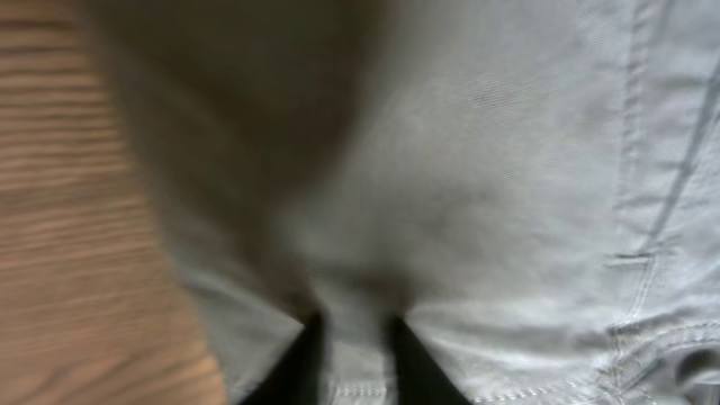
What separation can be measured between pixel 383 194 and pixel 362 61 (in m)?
0.04

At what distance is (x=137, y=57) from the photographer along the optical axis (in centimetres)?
9.5

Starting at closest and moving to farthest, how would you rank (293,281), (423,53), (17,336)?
1. (423,53)
2. (293,281)
3. (17,336)

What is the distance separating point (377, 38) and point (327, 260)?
0.07m

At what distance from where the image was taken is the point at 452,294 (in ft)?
0.47

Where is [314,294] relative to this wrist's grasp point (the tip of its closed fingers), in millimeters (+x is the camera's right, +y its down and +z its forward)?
(-16, -2, 34)

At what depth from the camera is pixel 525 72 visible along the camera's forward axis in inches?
4.18

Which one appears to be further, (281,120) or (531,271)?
(531,271)

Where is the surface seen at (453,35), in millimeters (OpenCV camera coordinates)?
(24, -44, 96)

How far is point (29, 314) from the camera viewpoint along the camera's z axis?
142 millimetres

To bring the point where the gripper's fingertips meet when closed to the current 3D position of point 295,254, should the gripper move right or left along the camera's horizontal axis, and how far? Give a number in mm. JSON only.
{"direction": "left", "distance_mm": 21}

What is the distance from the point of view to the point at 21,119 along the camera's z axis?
10.2 cm

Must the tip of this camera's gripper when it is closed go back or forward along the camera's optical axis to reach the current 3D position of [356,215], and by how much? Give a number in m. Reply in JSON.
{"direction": "forward", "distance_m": 0.025}

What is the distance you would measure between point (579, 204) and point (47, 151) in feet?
0.61

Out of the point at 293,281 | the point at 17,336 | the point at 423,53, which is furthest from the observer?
the point at 17,336

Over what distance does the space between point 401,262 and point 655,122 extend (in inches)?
4.10

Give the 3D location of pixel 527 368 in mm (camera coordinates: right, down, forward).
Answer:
(80, 79, 174)

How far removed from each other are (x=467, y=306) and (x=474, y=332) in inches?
0.60

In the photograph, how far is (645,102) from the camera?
124mm

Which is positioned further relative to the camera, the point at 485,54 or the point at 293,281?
the point at 293,281

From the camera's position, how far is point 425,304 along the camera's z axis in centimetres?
14.0

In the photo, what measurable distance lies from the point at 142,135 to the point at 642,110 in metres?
0.17

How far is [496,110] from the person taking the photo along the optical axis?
11.2cm

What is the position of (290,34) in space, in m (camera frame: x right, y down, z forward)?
(-0.018, -0.043, 0.091)

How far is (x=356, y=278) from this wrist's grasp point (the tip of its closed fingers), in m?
0.04

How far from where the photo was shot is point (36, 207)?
0.386 ft

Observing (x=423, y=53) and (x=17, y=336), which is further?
(x=17, y=336)
